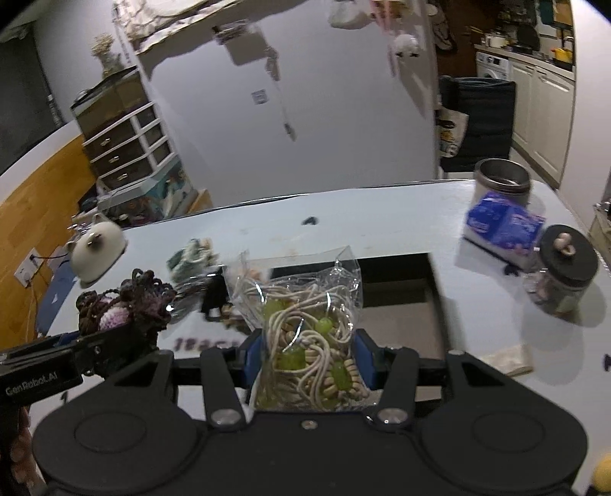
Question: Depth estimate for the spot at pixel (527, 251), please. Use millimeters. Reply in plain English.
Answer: From where the picture was taken, the spot at pixel (527, 251) is about 309 millimeters away.

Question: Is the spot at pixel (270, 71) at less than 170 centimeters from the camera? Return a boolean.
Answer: true

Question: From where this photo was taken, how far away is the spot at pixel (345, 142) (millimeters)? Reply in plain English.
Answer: The spot at pixel (345, 142) has a depth from the camera of 1087 millimeters.

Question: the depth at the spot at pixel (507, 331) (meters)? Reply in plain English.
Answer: The spot at pixel (507, 331) is at a depth of 0.286 meters.

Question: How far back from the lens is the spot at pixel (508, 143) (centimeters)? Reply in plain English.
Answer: Measured from the camera, the spot at pixel (508, 143) is 100.0 centimeters away.

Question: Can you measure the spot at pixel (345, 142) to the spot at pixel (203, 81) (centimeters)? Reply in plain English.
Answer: Straight-line distance, the spot at pixel (345, 142) to the spot at pixel (203, 81): 65.4 centimeters.

